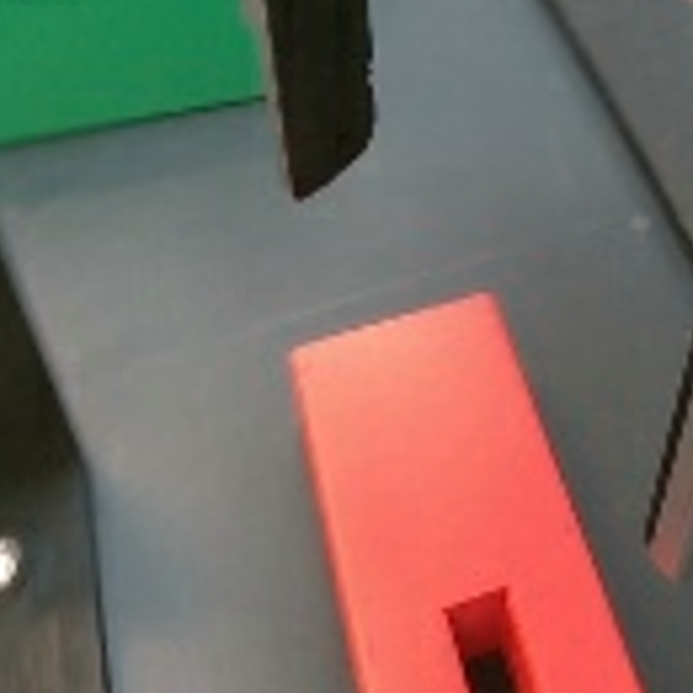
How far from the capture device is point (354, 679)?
0.216 metres

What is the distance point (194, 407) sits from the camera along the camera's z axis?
0.891ft

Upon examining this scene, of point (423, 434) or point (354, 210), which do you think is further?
point (354, 210)

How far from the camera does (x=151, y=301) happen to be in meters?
0.298

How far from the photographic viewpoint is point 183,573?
239 millimetres

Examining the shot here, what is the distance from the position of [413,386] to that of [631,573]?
0.074 m

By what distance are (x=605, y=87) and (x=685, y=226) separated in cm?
6.8

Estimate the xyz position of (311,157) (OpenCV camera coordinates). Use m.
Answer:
(-0.006, -0.027, 0.164)

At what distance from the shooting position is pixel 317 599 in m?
0.230

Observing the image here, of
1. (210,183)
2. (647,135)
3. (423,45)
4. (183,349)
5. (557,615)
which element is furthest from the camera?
(423,45)

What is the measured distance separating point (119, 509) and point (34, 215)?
0.371ft

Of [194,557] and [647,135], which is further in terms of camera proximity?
[647,135]

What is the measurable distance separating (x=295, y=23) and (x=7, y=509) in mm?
152

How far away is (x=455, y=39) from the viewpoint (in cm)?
37.0

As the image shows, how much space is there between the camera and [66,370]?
284mm

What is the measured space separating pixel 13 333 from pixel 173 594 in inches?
2.60

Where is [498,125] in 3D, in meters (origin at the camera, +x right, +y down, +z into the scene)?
(0.061, -0.066, 0.336)

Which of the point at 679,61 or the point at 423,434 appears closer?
the point at 423,434

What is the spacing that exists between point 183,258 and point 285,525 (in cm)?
9.7

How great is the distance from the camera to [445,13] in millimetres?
381

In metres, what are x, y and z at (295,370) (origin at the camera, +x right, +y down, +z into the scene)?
(-0.014, 0.006, 0.243)

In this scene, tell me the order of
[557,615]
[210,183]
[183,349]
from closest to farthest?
[557,615], [183,349], [210,183]

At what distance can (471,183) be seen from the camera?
31.9 centimetres
